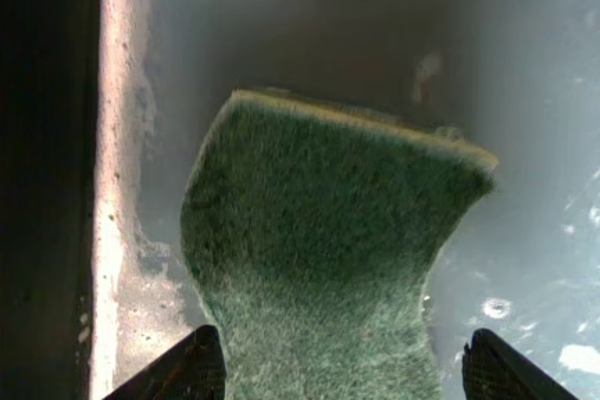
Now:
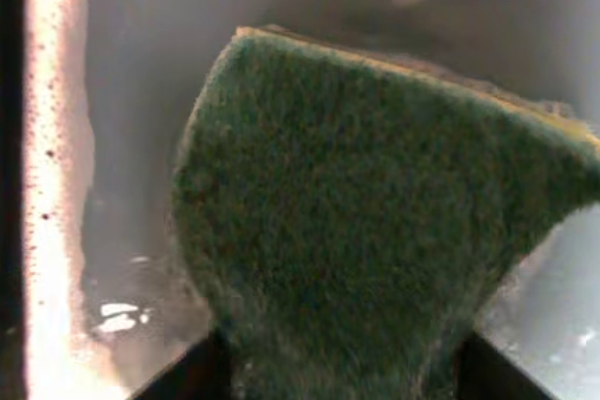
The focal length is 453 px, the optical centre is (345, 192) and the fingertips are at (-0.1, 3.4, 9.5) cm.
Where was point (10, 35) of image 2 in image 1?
[88, 94]
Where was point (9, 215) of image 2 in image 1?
[83, 217]
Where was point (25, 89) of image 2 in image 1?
[98, 131]
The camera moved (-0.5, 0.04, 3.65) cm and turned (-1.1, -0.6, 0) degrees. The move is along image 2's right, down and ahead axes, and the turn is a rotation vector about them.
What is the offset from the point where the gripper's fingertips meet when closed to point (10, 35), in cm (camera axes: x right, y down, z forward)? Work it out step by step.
Match in image 1: (88, 94)
Lens distortion: small
With the camera's turn undone = (88, 94) rotated by (1.1, 0.6, 0) degrees = (93, 85)
Shift in x = 93 - 10 = 83 px
Pixels from centre = 93 - 345 = -252 px
Depth = (focal length * move right - pixels from centre * move ahead) / shift = (453 * (-0.5) - (-252) * 3.65) / 83 = (-226.5 - (-919.8)) / 83 = 693.3 / 83 = 8.4 cm
Right of the camera ~ -6.3 cm
Down from the camera ~ -3.0 cm
Offset = (right, down, depth) - fingertips = (-6.3, -3.0, 8.4) - (-0.1, 3.4, 9.5) = (-6.2, -6.4, -1.1) cm
If I closed now, would that point be between the fingertips? no
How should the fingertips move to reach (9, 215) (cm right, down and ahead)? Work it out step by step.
Match in image 1: (83, 217)
Lens distortion: small
With the camera's turn undone = (83, 217) rotated by (1.1, 0.6, 0) degrees = (90, 208)
Shift in x = 90 - 9 = 81 px
Pixels from centre = 90 - 345 = -255 px
Depth = (focal length * move right - pixels from centre * move ahead) / shift = (453 * (-0.5) - (-255) * 3.65) / 81 = (-226.5 - (-930.75)) / 81 = 704.25 / 81 = 8.7 cm
Right of the camera ~ -6.6 cm
Down from the camera ~ 0.5 cm
Offset = (right, down, depth) - fingertips = (-6.6, 0.5, 8.7) - (-0.1, 3.4, 9.5) = (-6.5, -2.9, -0.8) cm
If I closed now, would that point be between the fingertips? no
